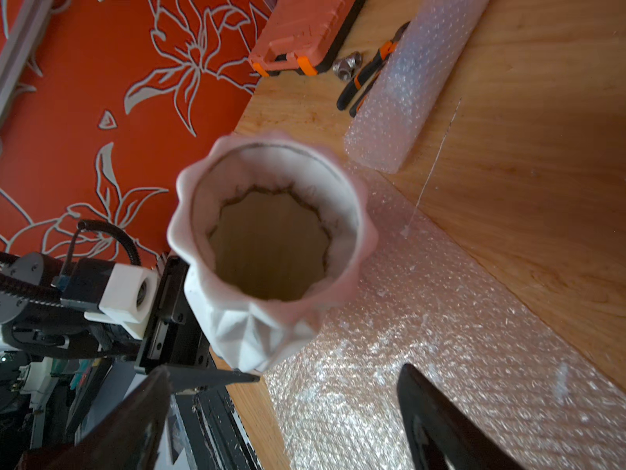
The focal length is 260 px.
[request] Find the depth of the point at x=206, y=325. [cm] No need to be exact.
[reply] Maybe 11 cm.
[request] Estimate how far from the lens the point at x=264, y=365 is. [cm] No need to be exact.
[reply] 11 cm or so.
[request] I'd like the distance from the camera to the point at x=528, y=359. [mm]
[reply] I'd say 245 mm.
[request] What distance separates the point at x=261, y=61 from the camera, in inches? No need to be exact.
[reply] It's roughly 24 in from the lens.
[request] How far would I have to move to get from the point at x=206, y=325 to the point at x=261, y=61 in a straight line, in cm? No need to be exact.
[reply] ~67 cm
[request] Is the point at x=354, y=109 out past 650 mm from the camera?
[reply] No
